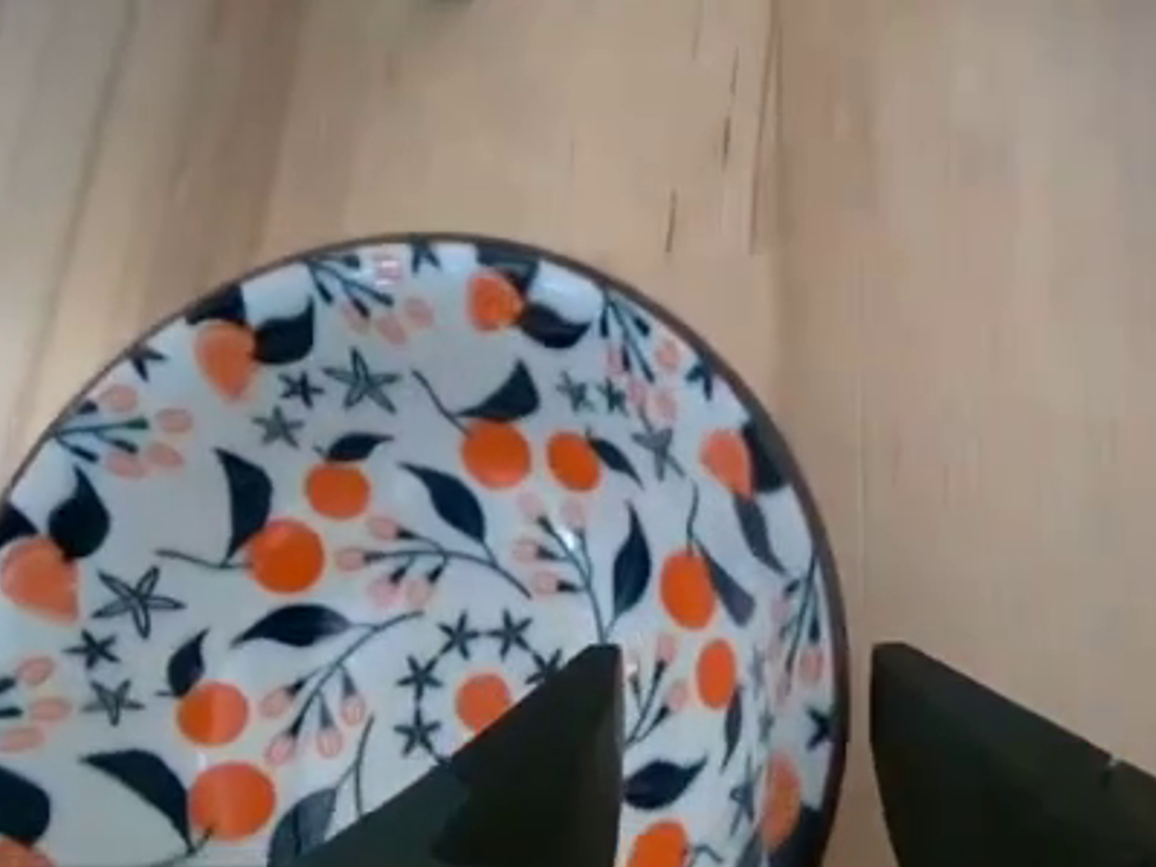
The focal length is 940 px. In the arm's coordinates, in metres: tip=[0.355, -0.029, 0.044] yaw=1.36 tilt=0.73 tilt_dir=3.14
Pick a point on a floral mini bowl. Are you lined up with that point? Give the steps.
Floral mini bowl: at (418, 474)
Spot straight below the gripper: (765, 715)
Offset right in the image ≈ -0.053 m
Offset up in the image ≈ 0.040 m
Image right, in the arm's axes = (cos(yaw), sin(yaw)) = (cos(1.36), sin(1.36)) = (0.209, 0.978)
Image up, in the arm's axes = (-sin(yaw), cos(yaw)) = (-0.978, 0.209)
Move = offset right × image right + offset up × image up = -0.053 × (0.209, 0.978) + 0.040 × (-0.978, 0.209) = (-0.050, -0.043) m
Target = tip + move = (0.355, -0.029) + (-0.050, -0.043) = (0.305, -0.072) m
Distance to move = √((-0.050)² + (-0.043)²) = 0.066 m
Lined up (within 0.02 m)? 0.066 ≥ 0.02, so no
